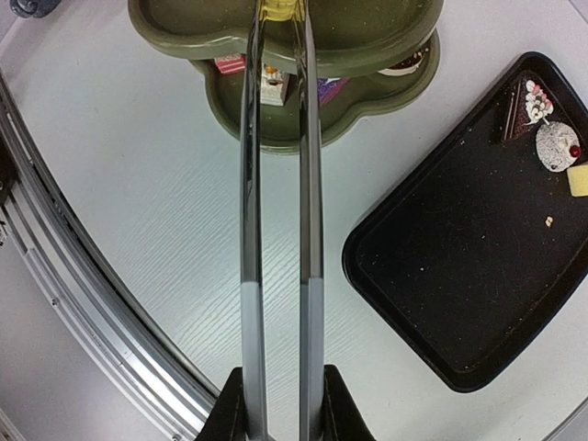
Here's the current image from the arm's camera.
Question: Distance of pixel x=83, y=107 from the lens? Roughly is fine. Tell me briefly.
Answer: Pixel x=83, y=107 appears at a camera distance of 33 cm.

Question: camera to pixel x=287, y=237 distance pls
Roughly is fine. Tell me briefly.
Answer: Pixel x=287, y=237 sits 31 cm from the camera.

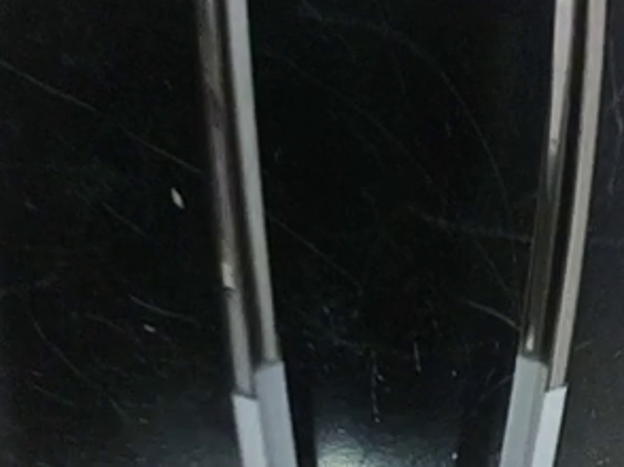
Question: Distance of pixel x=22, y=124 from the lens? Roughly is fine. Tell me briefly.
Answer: Pixel x=22, y=124 appears at a camera distance of 13 cm.

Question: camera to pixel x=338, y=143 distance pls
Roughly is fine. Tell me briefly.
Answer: Pixel x=338, y=143 sits 13 cm from the camera.

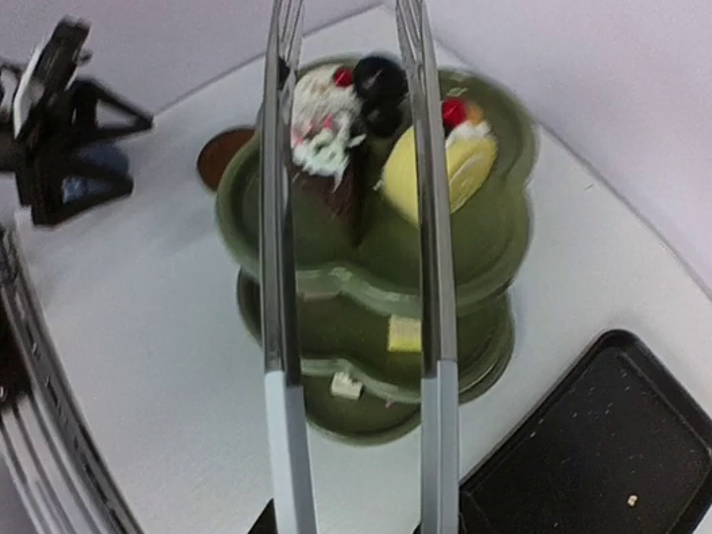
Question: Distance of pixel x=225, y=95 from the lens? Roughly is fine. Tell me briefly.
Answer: Pixel x=225, y=95 appears at a camera distance of 65 cm.

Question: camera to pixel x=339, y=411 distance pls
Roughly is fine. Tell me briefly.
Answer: Pixel x=339, y=411 sits 44 cm from the camera.

